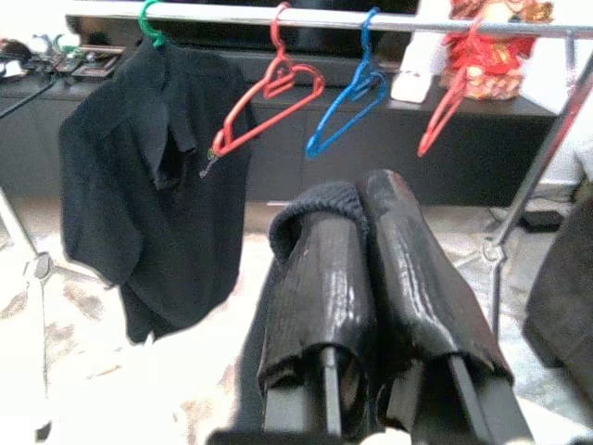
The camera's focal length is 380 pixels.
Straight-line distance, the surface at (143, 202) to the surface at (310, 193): 63.8 cm.
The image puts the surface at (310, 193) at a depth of 8.4 cm.
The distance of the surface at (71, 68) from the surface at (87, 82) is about 10.5 cm.
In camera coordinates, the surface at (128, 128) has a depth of 58.7 cm.
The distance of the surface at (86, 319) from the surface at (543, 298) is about 128.9 cm.
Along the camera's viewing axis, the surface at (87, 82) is 106.7 cm out.
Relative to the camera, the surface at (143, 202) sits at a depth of 66.0 cm.
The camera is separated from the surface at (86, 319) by 108.7 cm.
